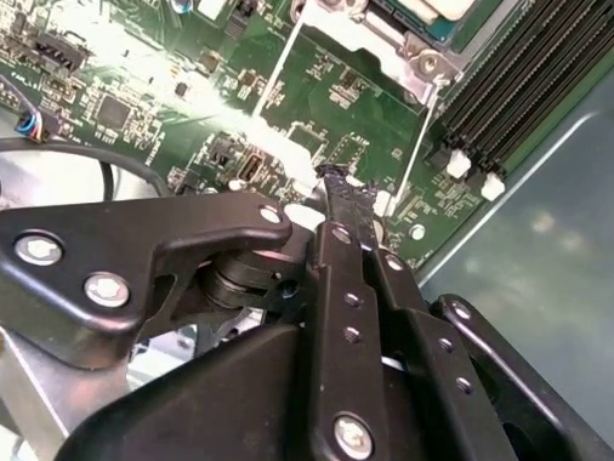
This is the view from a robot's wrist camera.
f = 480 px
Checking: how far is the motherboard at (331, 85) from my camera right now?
Approximately 197 mm.
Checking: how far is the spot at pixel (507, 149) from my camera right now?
Approximately 213 mm.
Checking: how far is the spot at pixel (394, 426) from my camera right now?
Approximately 77 mm.
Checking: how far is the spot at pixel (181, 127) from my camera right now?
Approximately 203 mm.
